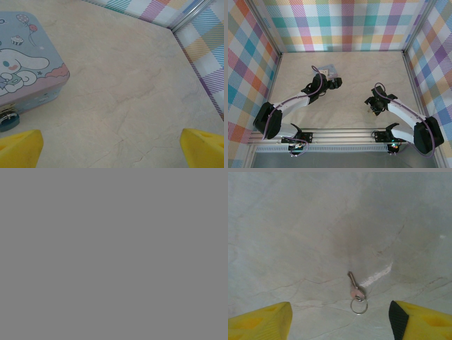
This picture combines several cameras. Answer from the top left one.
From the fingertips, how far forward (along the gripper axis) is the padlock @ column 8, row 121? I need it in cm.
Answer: 6.9 centimetres along the approach axis.
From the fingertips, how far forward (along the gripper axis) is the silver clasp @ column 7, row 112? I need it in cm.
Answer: 6.4 centimetres along the approach axis.
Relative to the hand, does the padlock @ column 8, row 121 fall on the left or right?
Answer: I'd say left.
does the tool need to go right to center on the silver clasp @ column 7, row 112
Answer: No.
